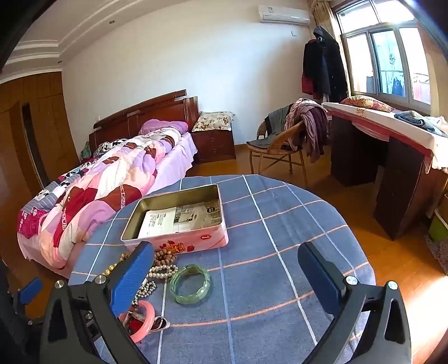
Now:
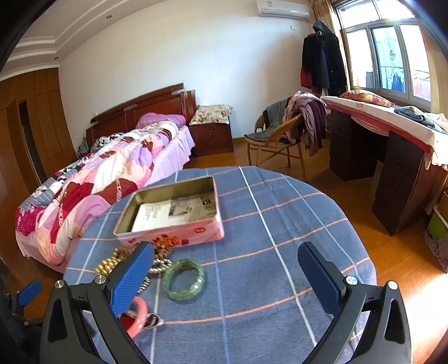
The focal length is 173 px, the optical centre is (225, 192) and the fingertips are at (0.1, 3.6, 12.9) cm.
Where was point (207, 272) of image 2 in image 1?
[212, 277]
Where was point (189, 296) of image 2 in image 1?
[196, 300]
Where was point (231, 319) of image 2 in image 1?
[236, 322]
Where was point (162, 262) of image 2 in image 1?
[168, 267]
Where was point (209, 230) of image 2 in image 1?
[214, 237]
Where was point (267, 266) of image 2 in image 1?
[270, 271]
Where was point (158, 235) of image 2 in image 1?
[164, 242]
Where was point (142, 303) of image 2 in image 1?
[149, 307]
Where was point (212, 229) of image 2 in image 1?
[218, 236]
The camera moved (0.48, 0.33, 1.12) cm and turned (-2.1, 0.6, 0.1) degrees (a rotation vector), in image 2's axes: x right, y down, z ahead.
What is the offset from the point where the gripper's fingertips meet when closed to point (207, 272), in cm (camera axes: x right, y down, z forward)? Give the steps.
Match in image 1: (212, 277)
Lens distortion: small
With the camera's turn undone = (212, 277) rotated by (2.1, -0.6, -0.1) degrees = (211, 269)
Disparity in x = 211 - 207 = 4 px, too small to triangulate
Depth by eye ≈ 22.8 cm
Right of the camera ≈ -2.7 cm
Down from the camera ≈ 11.4 cm
Offset = (right, down, depth) - fingertips = (-2.7, 11.4, 22.8) - (0.1, 3.6, 12.9) = (-2.8, 7.8, 9.9) cm
If I closed now, would that point be between the fingertips? no
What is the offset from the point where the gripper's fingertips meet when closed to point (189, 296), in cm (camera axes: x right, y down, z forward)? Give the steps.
Match in image 1: (196, 300)
Lens distortion: too large to triangulate
Depth by eye ≈ 18.9 cm
Right of the camera ≈ -4.6 cm
Down from the camera ≈ 13.3 cm
Offset = (right, down, depth) - fingertips = (-4.6, 13.3, 18.9) - (0.1, 3.6, 12.9) = (-4.7, 9.7, 6.0) cm
If I closed now, would that point be between the fingertips? no
